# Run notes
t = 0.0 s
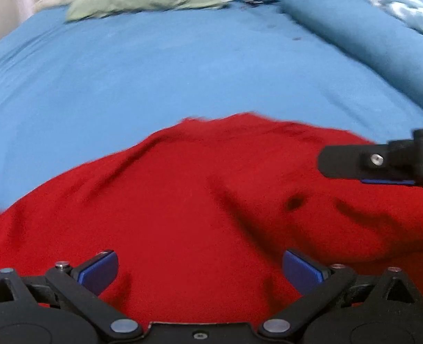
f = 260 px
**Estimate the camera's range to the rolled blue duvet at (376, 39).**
around 19.9 inches

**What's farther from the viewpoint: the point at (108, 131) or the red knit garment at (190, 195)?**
the point at (108, 131)

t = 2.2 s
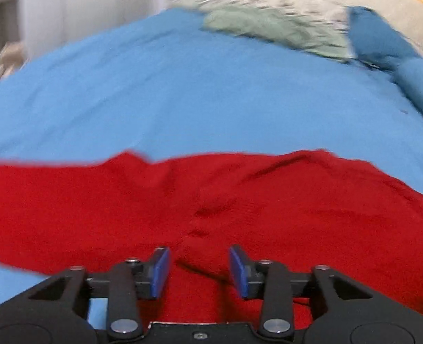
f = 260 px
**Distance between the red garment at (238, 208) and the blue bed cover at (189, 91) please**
around 10.5 inches

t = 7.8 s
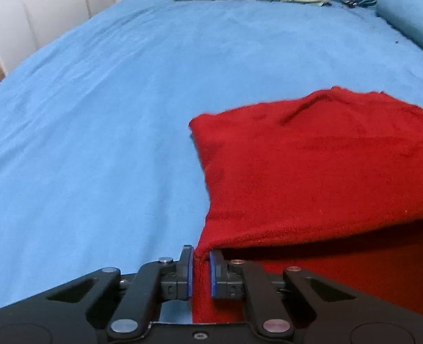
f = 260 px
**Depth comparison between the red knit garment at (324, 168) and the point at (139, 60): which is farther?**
the point at (139, 60)

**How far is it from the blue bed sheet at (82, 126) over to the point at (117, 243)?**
around 6.7 inches

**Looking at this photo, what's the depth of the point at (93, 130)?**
around 10.5 inches

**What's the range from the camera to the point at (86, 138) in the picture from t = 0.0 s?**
around 10.9 inches

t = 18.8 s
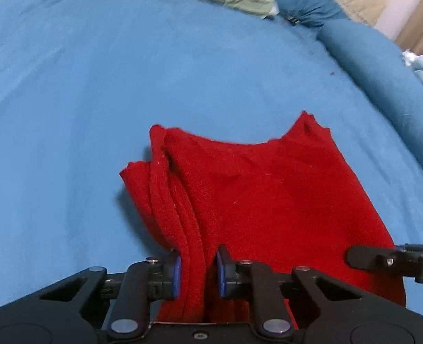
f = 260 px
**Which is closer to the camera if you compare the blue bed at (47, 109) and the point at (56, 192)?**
the point at (56, 192)

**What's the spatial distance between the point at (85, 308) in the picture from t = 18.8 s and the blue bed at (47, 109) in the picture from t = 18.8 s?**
around 9.7 inches

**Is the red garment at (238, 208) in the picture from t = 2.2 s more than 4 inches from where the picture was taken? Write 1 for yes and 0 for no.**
1

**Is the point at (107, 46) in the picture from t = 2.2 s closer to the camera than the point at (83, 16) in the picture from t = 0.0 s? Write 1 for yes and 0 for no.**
1

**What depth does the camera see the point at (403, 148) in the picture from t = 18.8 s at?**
around 21.2 inches

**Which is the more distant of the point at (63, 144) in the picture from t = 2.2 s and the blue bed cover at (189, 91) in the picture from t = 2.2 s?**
the blue bed cover at (189, 91) in the picture from t = 2.2 s

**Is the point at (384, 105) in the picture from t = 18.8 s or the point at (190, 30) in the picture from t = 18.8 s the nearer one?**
the point at (190, 30) in the picture from t = 18.8 s

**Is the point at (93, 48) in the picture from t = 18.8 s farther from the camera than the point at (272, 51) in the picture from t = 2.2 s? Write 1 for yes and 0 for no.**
0

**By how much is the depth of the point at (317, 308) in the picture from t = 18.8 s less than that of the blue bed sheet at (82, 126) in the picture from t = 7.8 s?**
8.3 inches

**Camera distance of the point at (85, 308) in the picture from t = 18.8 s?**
around 2.5 inches

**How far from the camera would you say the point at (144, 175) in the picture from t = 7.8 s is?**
around 8.6 inches

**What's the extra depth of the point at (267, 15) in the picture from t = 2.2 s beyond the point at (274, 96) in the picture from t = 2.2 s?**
around 17.7 inches

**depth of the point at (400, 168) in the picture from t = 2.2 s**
around 14.1 inches

